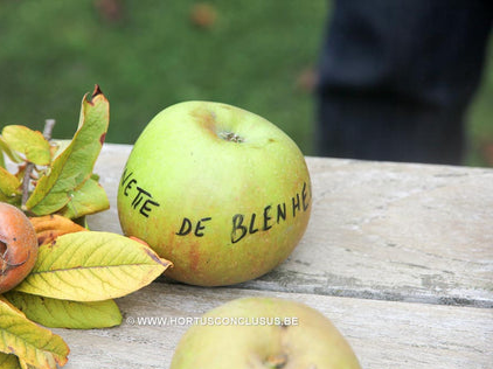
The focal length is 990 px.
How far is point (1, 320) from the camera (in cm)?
40.2
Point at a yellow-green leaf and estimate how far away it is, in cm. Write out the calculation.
Location: (92, 267)
Endpoints: (15, 289), (169, 262)
Span in pixels = sqrt((169 - 15)^2 + (289 - 262)^2) = 156 px
True span ≈ 6.7 cm
Depth = focal length * true span / span in pixels = 990 * 6.7 / 156 = 42.5 cm
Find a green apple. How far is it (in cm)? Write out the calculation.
Location: (215, 193)
Endpoints: (131, 153), (301, 235)
Span in pixels = sqrt((301 - 131)^2 + (235 - 153)^2) = 189 px
True span ≈ 8.4 cm
Depth = focal length * true span / span in pixels = 990 * 8.4 / 189 = 44.0 cm
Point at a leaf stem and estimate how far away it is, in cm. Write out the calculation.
Location: (32, 166)
Endpoints: (22, 209), (50, 119)
Span in pixels = sqrt((50 - 22)^2 + (209 - 119)^2) = 94 px
True span ≈ 4.7 cm
Depth = focal length * true span / span in pixels = 990 * 4.7 / 94 = 49.5 cm
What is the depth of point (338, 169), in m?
0.555
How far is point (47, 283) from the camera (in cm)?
42.4
